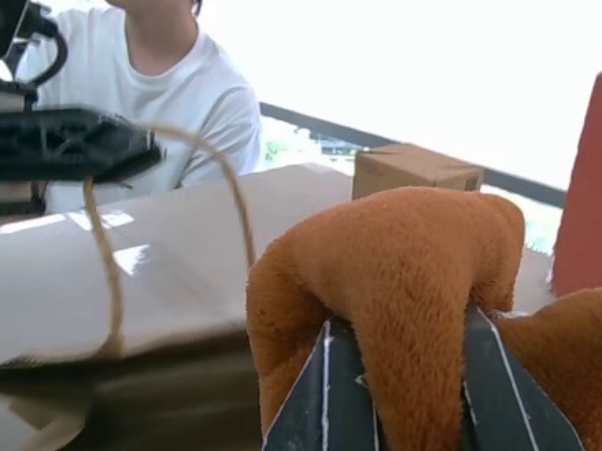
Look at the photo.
Seen from the camera, which is farther off, the surface at (111, 85) or the surface at (273, 444)? Format: JSON
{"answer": "surface at (111, 85)"}
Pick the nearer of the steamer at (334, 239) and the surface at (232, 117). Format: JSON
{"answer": null}
Which is the closer of the two, the plush at (390, 258) or the surface at (148, 262)? Format: JSON
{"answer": "plush at (390, 258)"}
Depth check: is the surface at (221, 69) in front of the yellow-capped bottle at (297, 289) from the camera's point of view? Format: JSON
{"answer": null}
